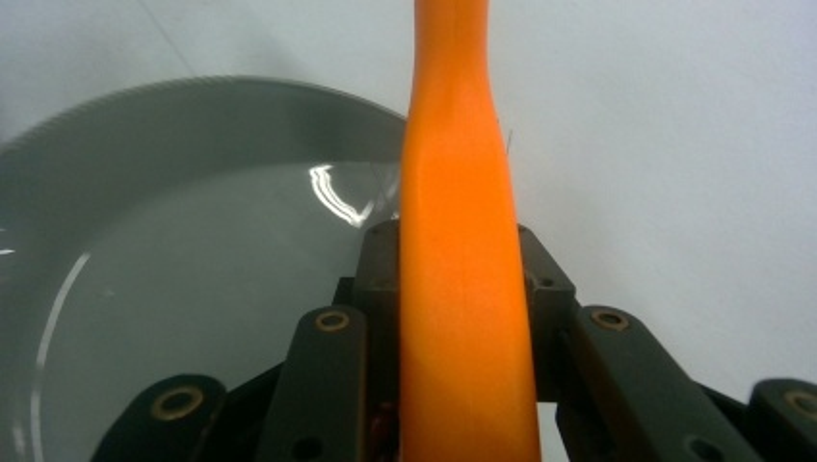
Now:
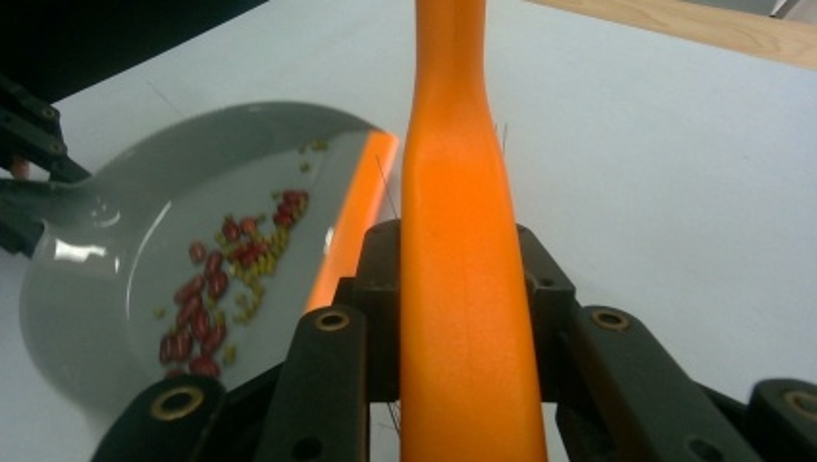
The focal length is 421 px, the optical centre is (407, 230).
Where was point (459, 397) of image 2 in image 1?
moved
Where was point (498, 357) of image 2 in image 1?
moved
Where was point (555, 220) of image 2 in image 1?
[731, 301]
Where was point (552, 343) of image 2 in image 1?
on the gripper
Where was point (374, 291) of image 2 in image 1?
on the gripper
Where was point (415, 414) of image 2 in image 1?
on the gripper
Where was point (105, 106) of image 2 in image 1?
out of view
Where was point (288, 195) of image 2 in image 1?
moved
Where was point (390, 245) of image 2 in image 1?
on the gripper
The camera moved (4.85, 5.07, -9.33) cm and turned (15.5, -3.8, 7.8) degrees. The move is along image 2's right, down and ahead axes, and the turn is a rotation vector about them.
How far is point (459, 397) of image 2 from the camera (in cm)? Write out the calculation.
Match in image 1: it moved, so can't triangulate
Depth by eye ≈ 6.6 cm
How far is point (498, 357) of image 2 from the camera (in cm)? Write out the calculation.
Match in image 1: it moved, so can't triangulate
Depth by eye ≈ 6.9 cm
